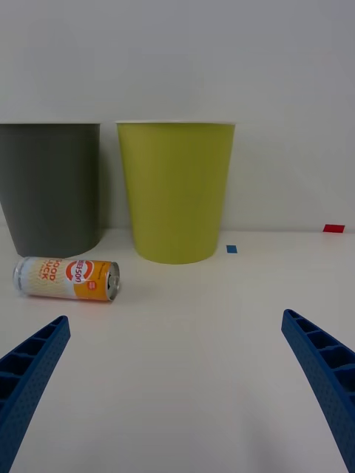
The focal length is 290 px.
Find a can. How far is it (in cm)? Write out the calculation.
Pixel: (66, 278)
Endpoints: (13, 276), (119, 282)
Span in the image = √((119 − 13)² + (282 − 276)²) = 106 px
Physical span ≈ 14.0 cm
Distance = focal length × physical span ÷ span in the image = 290 × 14.0 ÷ 106 = 38.3 cm
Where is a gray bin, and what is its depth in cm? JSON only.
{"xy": [52, 185], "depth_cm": 46.4}
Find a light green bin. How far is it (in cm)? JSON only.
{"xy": [178, 188], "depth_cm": 44.7}
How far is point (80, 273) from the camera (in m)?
0.37
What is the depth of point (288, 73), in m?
0.54
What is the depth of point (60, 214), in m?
0.49
